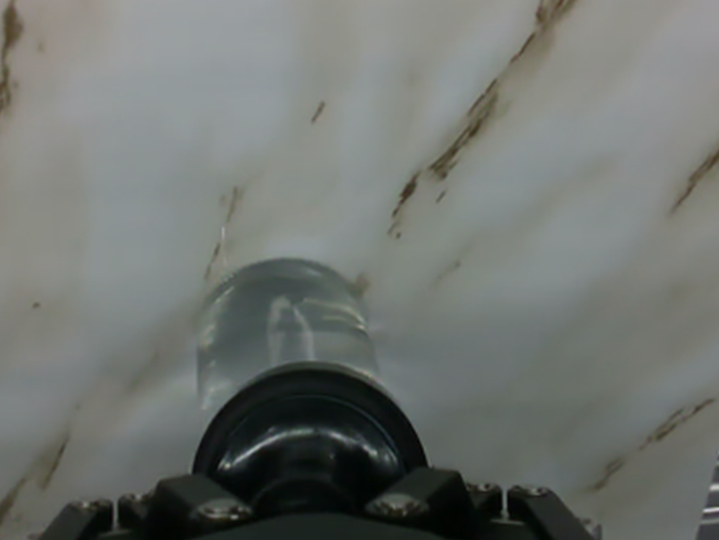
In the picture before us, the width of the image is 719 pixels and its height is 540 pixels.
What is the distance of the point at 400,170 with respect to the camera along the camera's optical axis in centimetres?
33.0

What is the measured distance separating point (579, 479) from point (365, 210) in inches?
7.26

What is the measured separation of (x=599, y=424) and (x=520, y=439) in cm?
3.6

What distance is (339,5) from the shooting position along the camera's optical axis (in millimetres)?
292

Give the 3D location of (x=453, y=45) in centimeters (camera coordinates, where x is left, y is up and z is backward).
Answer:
(-3.1, 7.5, -30.6)

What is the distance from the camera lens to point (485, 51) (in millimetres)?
310

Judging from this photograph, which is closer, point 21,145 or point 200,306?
point 21,145

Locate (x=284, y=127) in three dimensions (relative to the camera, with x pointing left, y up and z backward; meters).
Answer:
(0.026, 0.049, -0.314)

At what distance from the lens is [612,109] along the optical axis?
1.079 ft

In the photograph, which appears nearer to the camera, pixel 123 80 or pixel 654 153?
pixel 123 80

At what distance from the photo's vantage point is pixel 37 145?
304mm

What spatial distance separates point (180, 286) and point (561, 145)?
150 mm

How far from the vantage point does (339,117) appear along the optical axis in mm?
315

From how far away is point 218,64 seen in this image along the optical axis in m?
0.298

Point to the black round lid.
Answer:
[310,439]

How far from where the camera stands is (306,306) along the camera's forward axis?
0.972 feet

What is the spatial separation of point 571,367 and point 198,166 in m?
0.183
